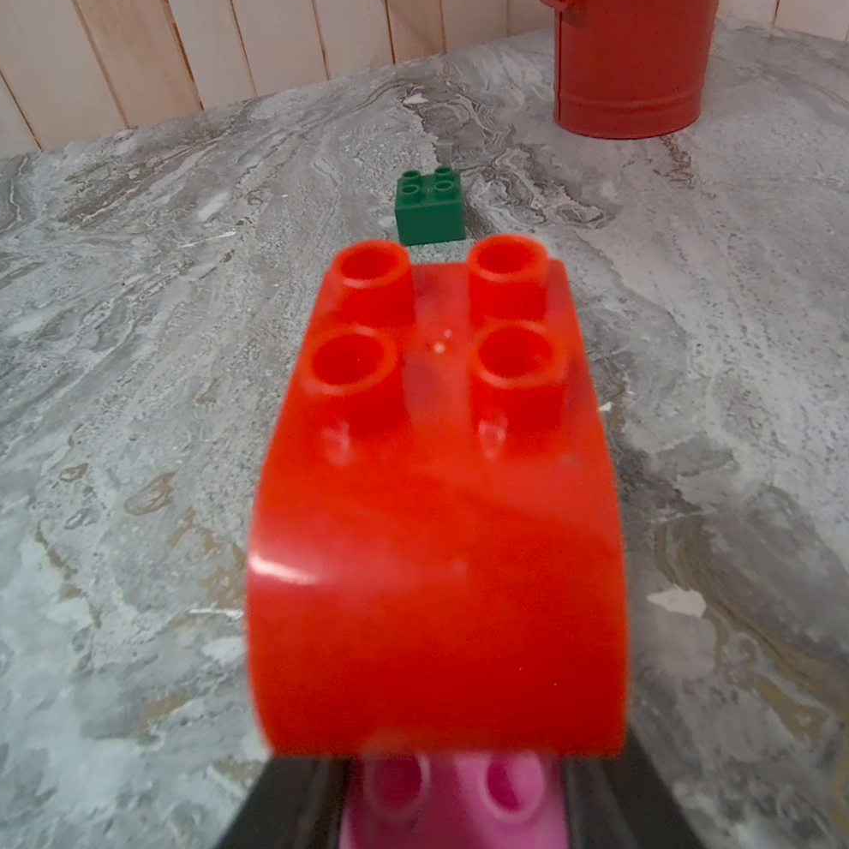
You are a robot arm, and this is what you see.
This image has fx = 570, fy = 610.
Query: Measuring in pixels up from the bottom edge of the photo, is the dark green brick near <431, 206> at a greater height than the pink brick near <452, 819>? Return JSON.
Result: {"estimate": "yes"}
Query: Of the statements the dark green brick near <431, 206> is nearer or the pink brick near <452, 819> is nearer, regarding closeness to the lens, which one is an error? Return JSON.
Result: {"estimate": "the dark green brick is nearer"}
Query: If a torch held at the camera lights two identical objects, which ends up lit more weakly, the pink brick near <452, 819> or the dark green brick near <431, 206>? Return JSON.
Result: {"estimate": "the dark green brick"}
